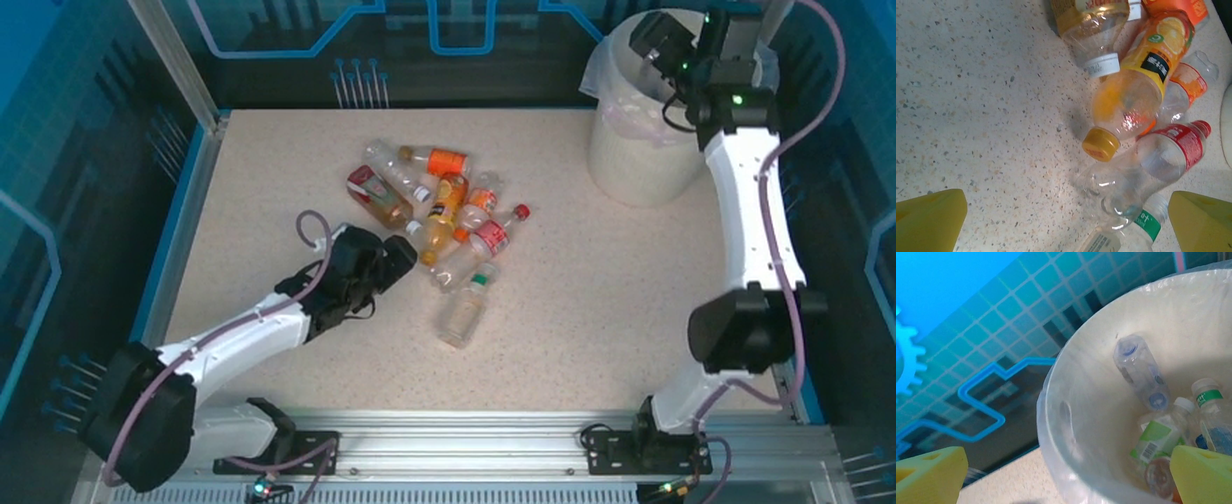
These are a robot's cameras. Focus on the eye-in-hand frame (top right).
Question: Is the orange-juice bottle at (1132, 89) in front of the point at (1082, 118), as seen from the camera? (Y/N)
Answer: Y

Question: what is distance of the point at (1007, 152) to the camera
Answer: That's 17.1 cm.

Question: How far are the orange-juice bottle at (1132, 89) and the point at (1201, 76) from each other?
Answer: That's roughly 14.1 cm.

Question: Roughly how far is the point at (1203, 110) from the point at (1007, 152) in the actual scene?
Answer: About 39.5 cm.

